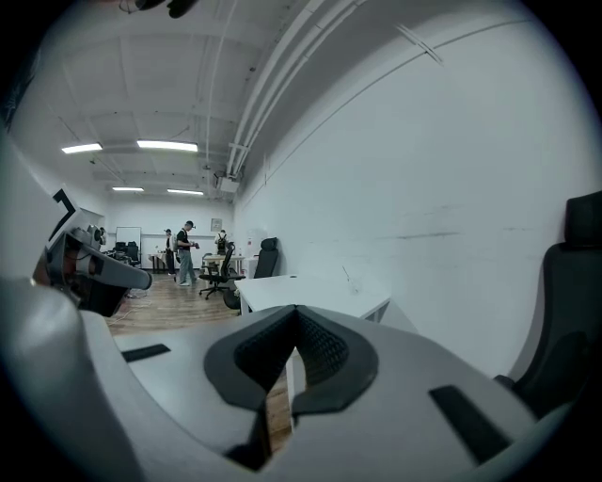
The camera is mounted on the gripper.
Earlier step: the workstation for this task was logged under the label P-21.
> Between the spot at [187, 124] and the tabletop at pixel [301, 292], how far is it? No need to be exact.
13 feet
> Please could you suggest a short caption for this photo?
Gripper's view of a bright workspace
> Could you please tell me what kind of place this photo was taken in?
It appears to be an indoor workspace with white walls and a wood-look floor.
> How far is the tabletop at pixel [301, 292] from me, looking through this camera? No need to be exact.
3 feet
> how far away is the spot at [264, 207] from the camera in this shot
No need to be exact.
8 feet
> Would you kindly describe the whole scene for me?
A wide, round view looks past the dark-tipped jaws of a gripper into a large room with pale walls and ceiling lights. There is a white table just ahead, with dark office chairs nearby and at the right edge. Further back, people are standing near more furniture and equipment.
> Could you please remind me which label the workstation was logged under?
The workstation was logged under the label P-21.
